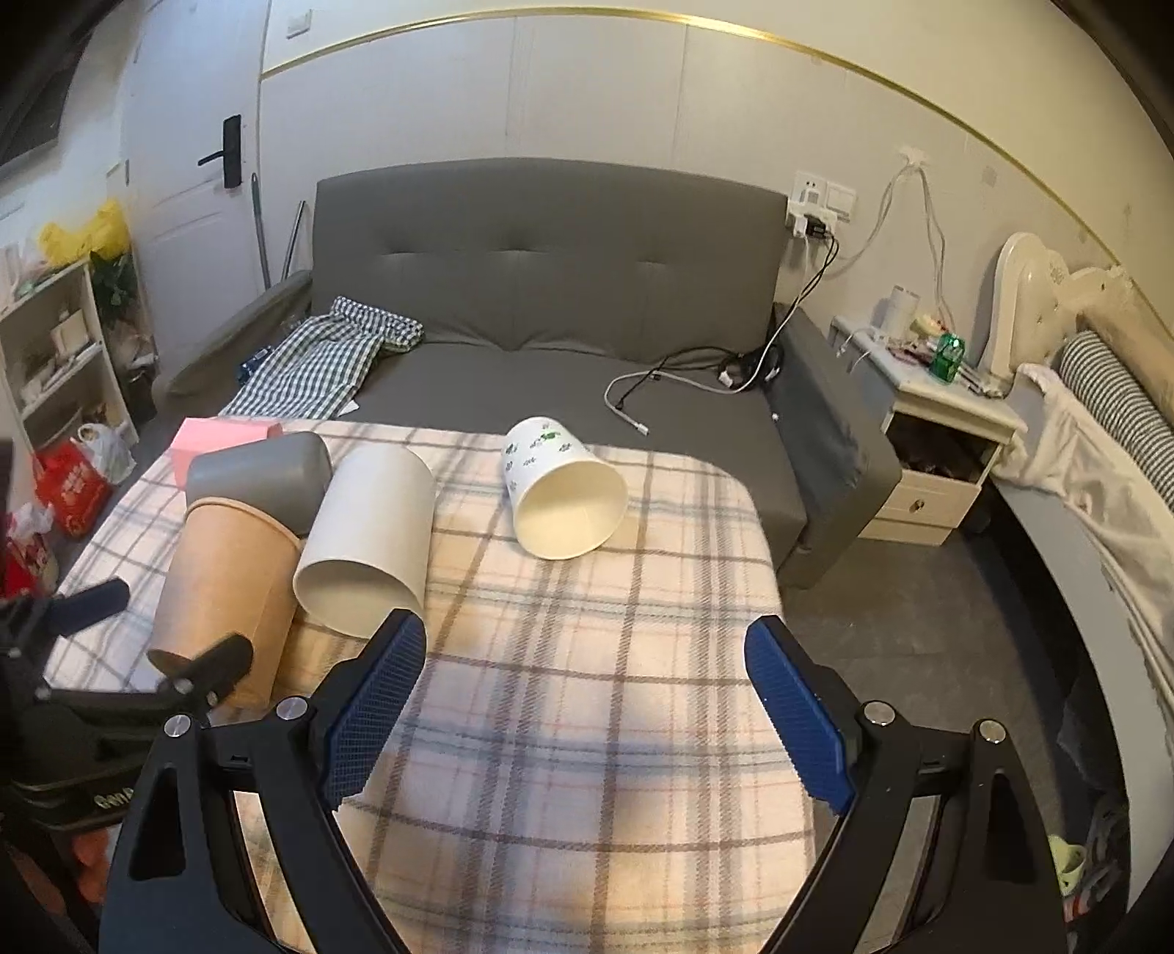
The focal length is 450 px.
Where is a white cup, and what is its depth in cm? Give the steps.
Location: (569, 498)
Edge pixels: (502, 453), (607, 539)
Apparent size = sqrt((607 - 502)**2 + (539 - 453)**2) = 136 px
Actual size ~ 8.8 cm
Distance = focal length * actual size / apparent size = 450 * 8.8 / 136 = 29.1 cm
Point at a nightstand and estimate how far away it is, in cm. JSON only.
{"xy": [947, 442], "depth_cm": 94.9}
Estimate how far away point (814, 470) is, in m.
0.69
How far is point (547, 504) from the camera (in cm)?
29.3
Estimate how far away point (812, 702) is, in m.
0.07
